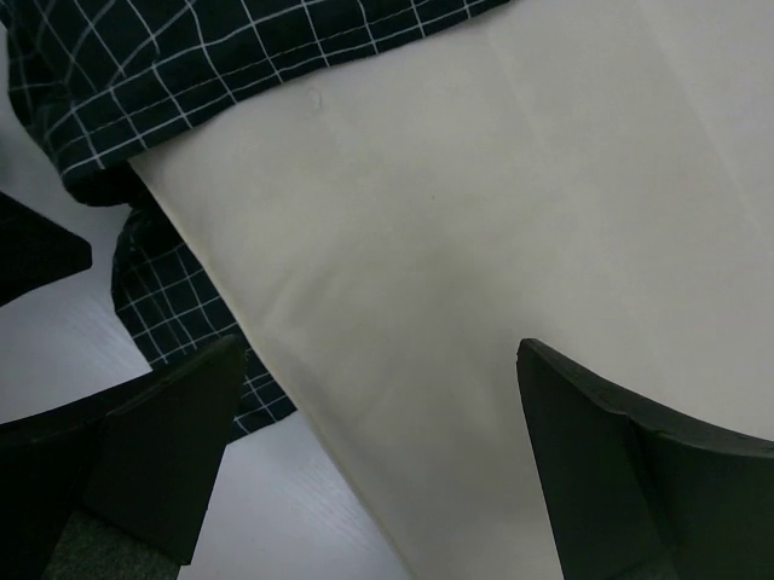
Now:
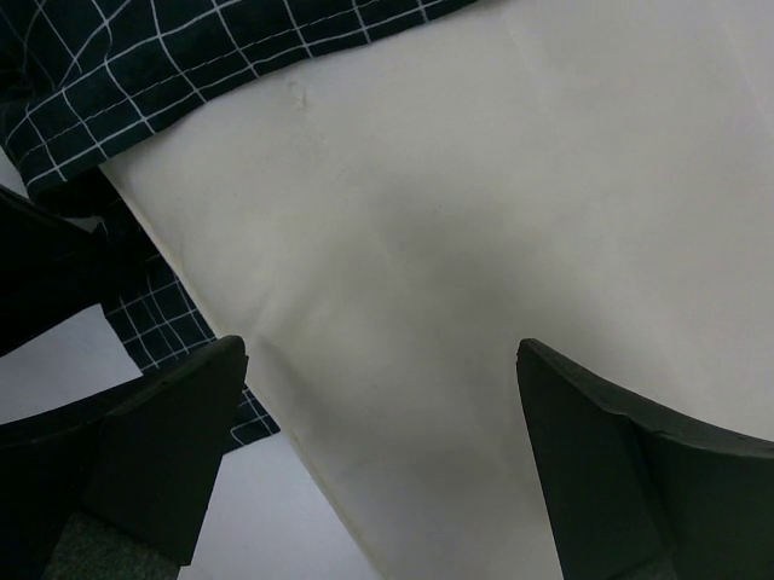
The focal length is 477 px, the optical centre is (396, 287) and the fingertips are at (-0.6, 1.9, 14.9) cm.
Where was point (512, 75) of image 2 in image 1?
[494, 85]
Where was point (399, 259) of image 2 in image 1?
[400, 244]
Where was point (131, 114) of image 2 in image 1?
[172, 110]
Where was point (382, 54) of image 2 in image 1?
[387, 64]
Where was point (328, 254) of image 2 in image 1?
[335, 241]
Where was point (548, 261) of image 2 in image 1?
[531, 243]
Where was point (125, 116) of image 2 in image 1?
[166, 112]
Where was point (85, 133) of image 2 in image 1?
[128, 126]
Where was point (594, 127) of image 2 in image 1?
[564, 128]
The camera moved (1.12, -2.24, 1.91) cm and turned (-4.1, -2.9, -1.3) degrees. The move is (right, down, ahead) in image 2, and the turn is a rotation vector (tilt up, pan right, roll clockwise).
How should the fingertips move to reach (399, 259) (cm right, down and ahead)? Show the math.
Match in image 1: (400, 244)
Lens distortion: small
Without the rotation = (400, 244) rotated by (4.1, 2.9, 1.3) degrees = (426, 210)
Disparity in y = 210 − 259 = -49 px
Pixels from centre = 210 − 287 = -77 px
Depth = (focal length × move down − pixels from centre × move ahead) ÷ disparity = (477 × (-2.24) − (-77) × 1.91) ÷ (-49) = (-1068.48 − (-147.07)) ÷ (-49) = -921.41 ÷ (-49) = 18.8 cm
Right of the camera = (x − centre x) × depth ÷ focal length = (399 − 396) × 18.8 ÷ 477 = 0.1 cm
Down from the camera = (y − centre y) × depth ÷ focal length = (259 − 287) × 18.8 ÷ 477 = -1.1 cm
Offset = (right, down, depth) − fingertips = (0.1, -1.1, 18.8) − (-0.6, 1.9, 14.9) = (0.7, -3.0, 3.9) cm
Between the fingers? no
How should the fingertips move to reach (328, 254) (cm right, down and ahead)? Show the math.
Match in image 1: (335, 241)
Lens distortion: small
Without the rotation = (335, 241) rotated by (4.1, 2.9, 1.3) degrees = (360, 205)
Disparity in y = 205 − 254 = -49 px
Pixels from centre = 205 − 287 = -82 px
Depth = (focal length × move down − pixels from centre × move ahead) ÷ disparity = (477 × (-2.24) − (-82) × 1.91) ÷ (-49) = (-1068.48 − (-156.62)) ÷ (-49) = -911.86 ÷ (-49) = 18.6 cm
Right of the camera = (x − centre x) × depth ÷ focal length = (328 − 396) × 18.6 ÷ 477 = -2.7 cm
Down from the camera = (y − centre y) × depth ÷ focal length = (254 − 287) × 18.6 ÷ 477 = -1.3 cm
Offset = (right, down, depth) − fingertips = (-2.7, -1.3, 18.6) − (-0.6, 1.9, 14.9) = (-2.1, -3.2, 3.7) cm
Between the fingers? no
